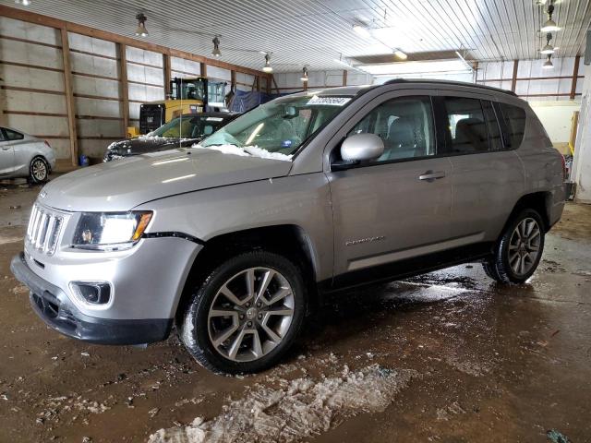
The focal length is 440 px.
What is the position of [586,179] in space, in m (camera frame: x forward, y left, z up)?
(9.18, -6.07, 0.88)

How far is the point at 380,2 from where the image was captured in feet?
37.3

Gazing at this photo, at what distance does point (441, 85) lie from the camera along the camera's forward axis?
3291mm

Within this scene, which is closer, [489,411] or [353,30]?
[489,411]

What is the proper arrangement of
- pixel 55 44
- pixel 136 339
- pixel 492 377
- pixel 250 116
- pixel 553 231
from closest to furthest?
pixel 136 339 → pixel 492 377 → pixel 250 116 → pixel 553 231 → pixel 55 44

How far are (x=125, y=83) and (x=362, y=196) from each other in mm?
16622

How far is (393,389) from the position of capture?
2367 millimetres

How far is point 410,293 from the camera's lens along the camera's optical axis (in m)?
3.88

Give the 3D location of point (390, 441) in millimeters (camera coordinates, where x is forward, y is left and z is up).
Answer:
(1964, -422, -982)

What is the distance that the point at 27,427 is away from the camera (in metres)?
2.03

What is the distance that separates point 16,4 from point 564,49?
759 inches

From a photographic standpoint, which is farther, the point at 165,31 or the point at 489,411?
the point at 165,31

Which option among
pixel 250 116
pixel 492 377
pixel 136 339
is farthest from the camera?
pixel 250 116

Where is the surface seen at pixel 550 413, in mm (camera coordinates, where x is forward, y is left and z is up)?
(2188, -1268, -951)

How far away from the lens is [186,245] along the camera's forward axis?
2109 mm

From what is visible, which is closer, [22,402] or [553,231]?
[22,402]

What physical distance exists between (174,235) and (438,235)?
1.92 m

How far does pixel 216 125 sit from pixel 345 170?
7130mm

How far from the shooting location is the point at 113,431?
6.61ft

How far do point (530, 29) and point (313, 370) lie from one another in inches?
606

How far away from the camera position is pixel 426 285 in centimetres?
412

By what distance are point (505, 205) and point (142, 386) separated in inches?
117

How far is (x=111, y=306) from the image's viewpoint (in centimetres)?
203
